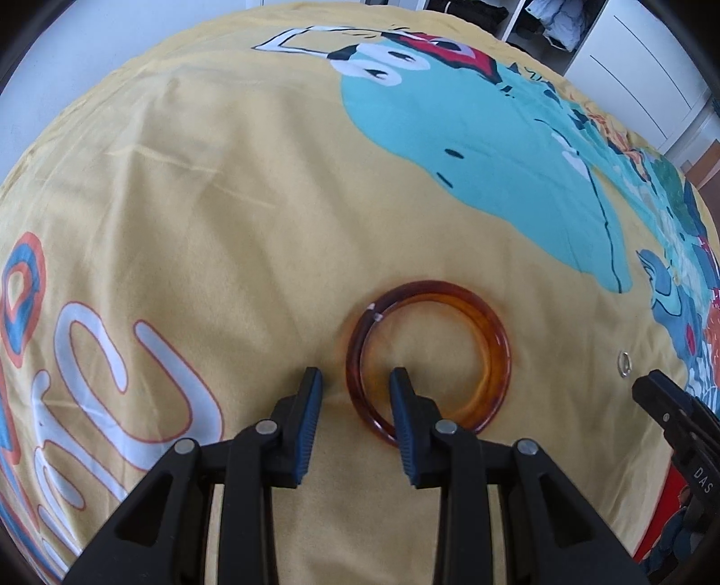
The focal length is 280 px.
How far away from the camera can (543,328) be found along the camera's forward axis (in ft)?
0.41

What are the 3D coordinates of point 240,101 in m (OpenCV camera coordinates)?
(-0.084, -0.147, 0.148)

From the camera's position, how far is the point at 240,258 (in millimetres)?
112

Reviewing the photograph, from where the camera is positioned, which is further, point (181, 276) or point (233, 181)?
point (233, 181)

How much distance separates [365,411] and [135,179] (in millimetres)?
174

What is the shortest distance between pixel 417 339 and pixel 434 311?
0.61 inches

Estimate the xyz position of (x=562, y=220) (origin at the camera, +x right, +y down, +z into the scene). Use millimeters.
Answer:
(155, -63, 160)

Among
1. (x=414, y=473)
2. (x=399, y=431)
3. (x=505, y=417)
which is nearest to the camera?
(x=414, y=473)

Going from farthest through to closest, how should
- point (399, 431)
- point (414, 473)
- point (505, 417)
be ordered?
point (505, 417)
point (399, 431)
point (414, 473)

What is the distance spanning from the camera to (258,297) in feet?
0.36

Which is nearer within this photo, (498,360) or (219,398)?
(219,398)

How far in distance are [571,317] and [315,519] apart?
171 mm

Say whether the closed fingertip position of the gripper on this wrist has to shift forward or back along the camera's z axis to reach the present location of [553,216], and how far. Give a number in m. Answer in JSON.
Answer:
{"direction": "forward", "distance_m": 0.028}

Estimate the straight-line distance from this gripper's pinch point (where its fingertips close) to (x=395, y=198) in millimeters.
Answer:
91

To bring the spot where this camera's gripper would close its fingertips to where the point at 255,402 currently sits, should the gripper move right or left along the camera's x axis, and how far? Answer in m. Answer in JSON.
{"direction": "left", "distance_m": 0.038}

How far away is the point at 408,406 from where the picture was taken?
3.51 inches

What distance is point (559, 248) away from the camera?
14.5 cm

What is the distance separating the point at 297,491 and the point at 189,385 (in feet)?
0.19

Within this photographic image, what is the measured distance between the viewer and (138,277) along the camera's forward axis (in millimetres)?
96

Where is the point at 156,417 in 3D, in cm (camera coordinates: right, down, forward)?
(-7.9, 4.5, 8.1)

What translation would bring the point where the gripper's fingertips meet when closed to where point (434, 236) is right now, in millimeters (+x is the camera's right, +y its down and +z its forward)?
(39, -68, 1)

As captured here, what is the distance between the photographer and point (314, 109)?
0.508 feet

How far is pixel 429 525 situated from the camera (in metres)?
0.09

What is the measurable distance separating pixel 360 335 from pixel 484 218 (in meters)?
0.10

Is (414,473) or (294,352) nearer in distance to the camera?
(414,473)

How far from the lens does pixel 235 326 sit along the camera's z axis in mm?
102

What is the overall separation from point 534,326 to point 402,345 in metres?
0.07
